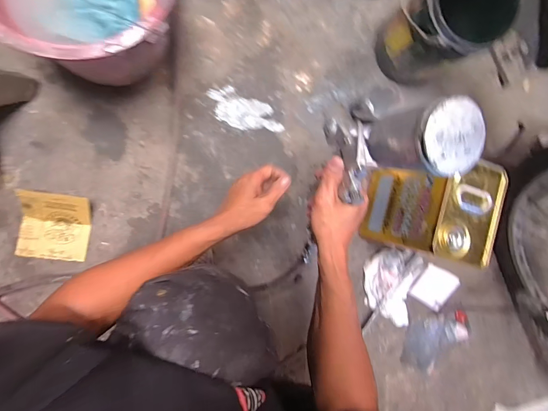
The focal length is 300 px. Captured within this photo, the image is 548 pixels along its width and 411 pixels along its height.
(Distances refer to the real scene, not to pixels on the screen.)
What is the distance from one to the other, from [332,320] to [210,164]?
1.311 ft

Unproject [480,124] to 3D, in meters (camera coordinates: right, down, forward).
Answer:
(0.217, -0.085, 0.320)

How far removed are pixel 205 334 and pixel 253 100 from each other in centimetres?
52.7

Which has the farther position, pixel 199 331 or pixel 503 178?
pixel 503 178

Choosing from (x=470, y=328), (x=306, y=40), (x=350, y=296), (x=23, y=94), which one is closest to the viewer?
(x=350, y=296)

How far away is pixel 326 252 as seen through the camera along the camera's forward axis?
39.0 centimetres

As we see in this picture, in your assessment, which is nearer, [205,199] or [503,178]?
[503,178]

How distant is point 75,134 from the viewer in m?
0.58

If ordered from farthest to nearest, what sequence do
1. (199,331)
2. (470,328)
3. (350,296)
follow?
(470,328) → (350,296) → (199,331)

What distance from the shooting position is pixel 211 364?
23.8 cm

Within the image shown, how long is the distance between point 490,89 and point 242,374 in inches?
35.64

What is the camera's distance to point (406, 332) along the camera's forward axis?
0.75 meters

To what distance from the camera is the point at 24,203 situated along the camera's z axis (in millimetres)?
551

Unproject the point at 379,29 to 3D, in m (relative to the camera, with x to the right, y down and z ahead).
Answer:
(0.242, -0.403, 0.696)

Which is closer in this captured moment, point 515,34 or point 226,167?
point 226,167

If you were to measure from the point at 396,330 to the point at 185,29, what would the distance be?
82.5 cm

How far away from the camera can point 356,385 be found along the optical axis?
38.2 cm

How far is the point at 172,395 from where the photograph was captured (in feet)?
0.66

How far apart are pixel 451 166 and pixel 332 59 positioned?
18.83 inches

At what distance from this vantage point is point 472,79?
758 mm

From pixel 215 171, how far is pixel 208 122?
0.10 meters

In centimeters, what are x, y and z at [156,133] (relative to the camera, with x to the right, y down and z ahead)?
(-24.0, -14.7, 62.0)

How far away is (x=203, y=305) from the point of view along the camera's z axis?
26.1 centimetres
